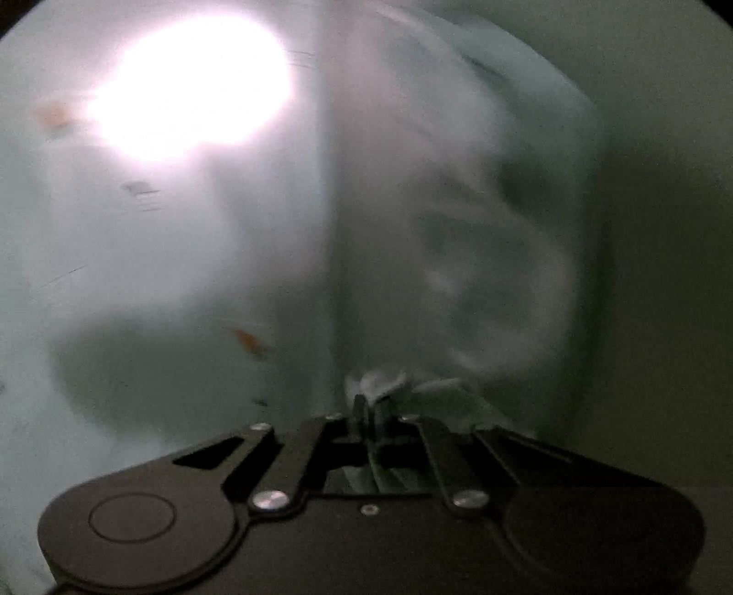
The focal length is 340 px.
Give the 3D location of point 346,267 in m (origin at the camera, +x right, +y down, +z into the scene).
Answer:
(-0.040, -0.070, 0.486)

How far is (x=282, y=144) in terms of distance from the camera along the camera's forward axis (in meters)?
0.420

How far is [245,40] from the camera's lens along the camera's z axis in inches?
12.75

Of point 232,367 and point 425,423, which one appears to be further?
point 232,367

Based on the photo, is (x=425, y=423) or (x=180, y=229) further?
(x=180, y=229)

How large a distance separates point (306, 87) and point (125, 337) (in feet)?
1.490

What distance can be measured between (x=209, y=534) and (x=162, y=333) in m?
0.496

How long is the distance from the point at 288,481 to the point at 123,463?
0.681 m

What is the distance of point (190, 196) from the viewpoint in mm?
389

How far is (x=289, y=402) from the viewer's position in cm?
58.5

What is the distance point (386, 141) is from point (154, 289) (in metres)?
0.369

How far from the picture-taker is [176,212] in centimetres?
38.9

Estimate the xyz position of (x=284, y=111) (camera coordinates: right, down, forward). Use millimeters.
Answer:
(-124, -284, 400)

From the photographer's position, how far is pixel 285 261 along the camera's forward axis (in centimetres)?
49.3

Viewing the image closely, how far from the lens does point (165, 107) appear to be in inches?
12.48

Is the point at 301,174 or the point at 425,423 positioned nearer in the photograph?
the point at 425,423

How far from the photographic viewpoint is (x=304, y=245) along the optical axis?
1.634 feet
